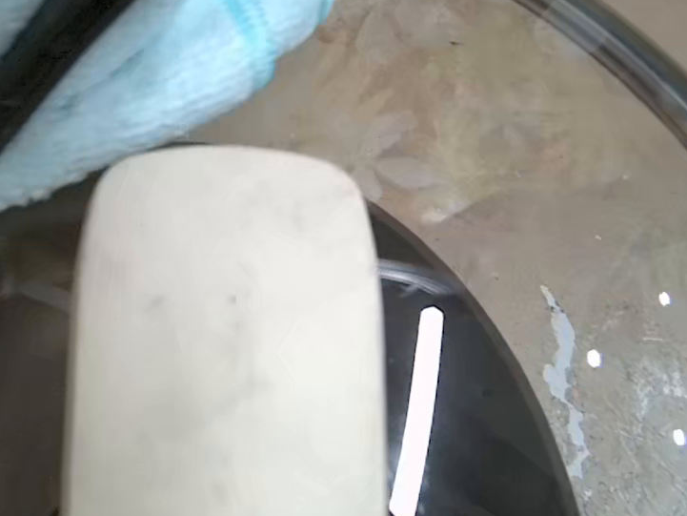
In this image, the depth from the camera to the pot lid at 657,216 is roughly 36.3 centimeters.
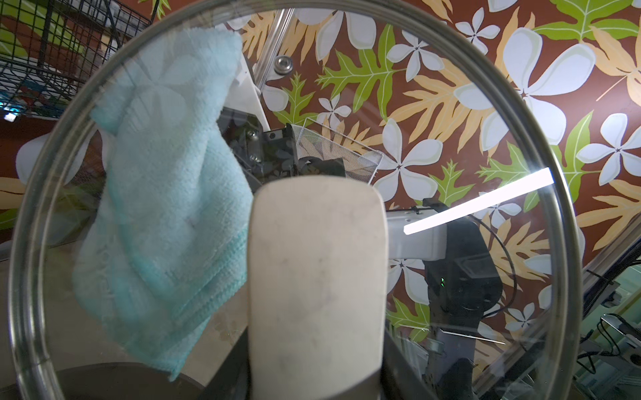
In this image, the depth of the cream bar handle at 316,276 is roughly 6.0 centimeters.
